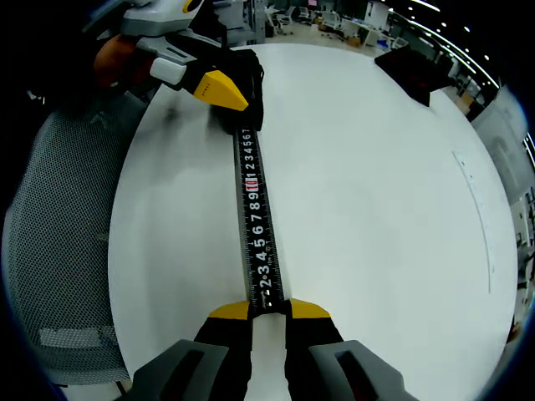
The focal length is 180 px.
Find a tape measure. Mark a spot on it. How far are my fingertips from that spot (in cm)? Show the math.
Where the fingertips would meet: at (275, 292), depth ≈ 12.5 cm
Tape measure: at (261, 261), depth ≈ 11.7 cm
Forward = object depth - fingertip depth = 11.7 - 12.5 = -0.8 cm
Right of the fingertips ≈ -1.0 cm
Down from the fingertips ≈ -2.9 cm
Total distance = sqrt(forward^2 + right^2 + down^2) = sqrt((-0.8)^2 + (-1.0)^2 + (-2.9)^2) = 3.2 cm
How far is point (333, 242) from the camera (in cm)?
14.0
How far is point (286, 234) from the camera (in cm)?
14.3
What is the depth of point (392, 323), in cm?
11.1
